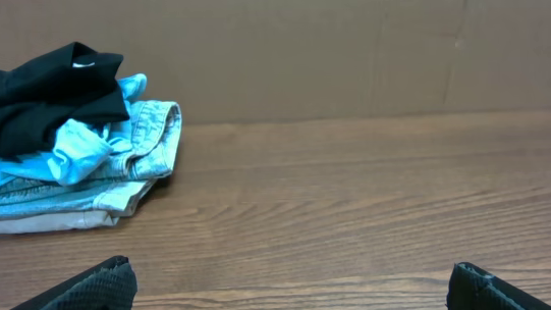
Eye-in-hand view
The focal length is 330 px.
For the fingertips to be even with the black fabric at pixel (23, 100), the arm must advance 27 centimetres.
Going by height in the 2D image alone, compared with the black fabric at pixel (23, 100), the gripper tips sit lower.
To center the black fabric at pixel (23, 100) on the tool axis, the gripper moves 29 centimetres left and 3 centimetres down.
